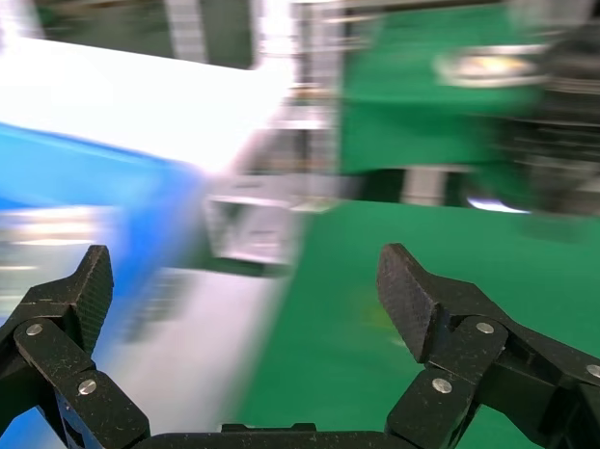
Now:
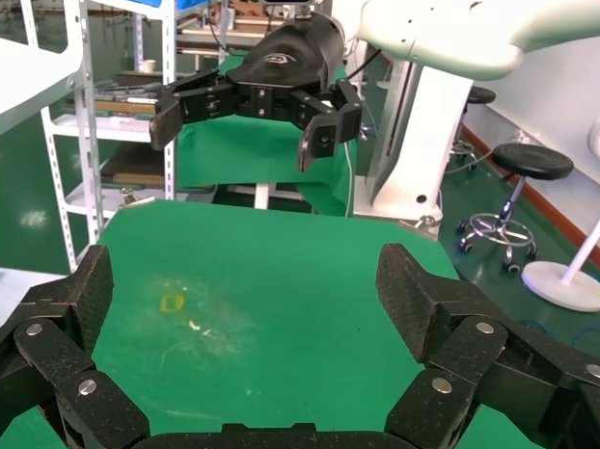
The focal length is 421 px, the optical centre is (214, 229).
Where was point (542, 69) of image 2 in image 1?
out of view
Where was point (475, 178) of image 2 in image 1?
out of view
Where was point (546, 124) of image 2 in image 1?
out of view
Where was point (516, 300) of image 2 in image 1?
out of view
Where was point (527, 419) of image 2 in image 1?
on the gripper
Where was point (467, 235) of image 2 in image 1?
out of view
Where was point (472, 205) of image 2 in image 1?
out of view
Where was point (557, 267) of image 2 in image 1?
out of view
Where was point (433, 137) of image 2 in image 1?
out of view
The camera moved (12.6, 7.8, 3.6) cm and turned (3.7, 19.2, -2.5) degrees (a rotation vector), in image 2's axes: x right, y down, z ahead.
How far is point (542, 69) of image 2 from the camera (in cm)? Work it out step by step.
Same point in image 1: out of view, so can't triangulate
Estimated depth ≈ 262.8 cm
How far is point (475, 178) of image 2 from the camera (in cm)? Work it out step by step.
Same point in image 1: out of view, so can't triangulate
Estimated depth ≈ 295.4 cm
